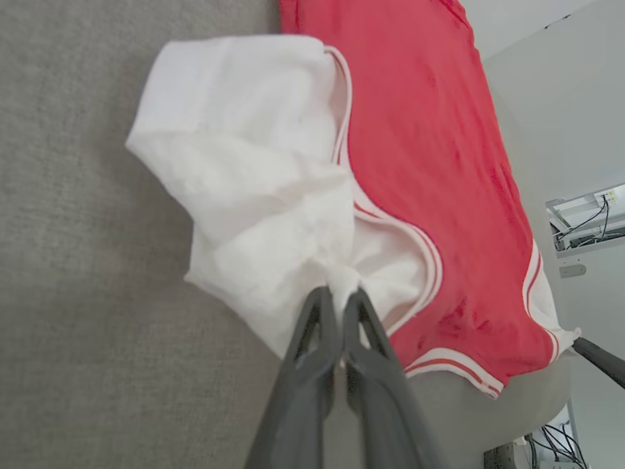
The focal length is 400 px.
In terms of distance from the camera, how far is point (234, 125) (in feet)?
0.467

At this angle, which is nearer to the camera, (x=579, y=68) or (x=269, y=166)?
(x=269, y=166)

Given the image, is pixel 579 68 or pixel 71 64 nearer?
pixel 71 64

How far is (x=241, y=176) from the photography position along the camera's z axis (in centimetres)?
12.9

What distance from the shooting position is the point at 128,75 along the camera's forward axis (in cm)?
15.1

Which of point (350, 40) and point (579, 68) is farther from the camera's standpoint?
point (579, 68)

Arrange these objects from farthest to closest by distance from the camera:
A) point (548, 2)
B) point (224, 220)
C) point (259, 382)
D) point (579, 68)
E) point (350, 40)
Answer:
1. point (579, 68)
2. point (548, 2)
3. point (350, 40)
4. point (259, 382)
5. point (224, 220)

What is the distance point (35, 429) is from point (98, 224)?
0.216 feet

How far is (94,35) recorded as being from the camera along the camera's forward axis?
0.145 metres

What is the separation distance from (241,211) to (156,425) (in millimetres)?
86

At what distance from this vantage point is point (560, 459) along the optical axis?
0.959 metres

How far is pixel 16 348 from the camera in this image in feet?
0.400

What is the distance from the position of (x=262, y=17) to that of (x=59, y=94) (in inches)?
4.30

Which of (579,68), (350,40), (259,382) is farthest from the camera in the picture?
(579,68)

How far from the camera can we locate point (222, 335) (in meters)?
0.163

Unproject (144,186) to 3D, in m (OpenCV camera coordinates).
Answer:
(-0.061, -0.018, 0.149)

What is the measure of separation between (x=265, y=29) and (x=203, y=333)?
0.149 metres

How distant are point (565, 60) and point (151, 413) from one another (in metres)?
0.930

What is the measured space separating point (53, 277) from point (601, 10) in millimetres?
878

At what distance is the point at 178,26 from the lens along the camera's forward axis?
0.168m

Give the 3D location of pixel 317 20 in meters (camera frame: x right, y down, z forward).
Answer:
(0.003, -0.120, 0.223)

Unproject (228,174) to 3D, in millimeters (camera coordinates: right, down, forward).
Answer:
(-26, -19, 128)

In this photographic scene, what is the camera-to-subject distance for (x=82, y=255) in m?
0.134
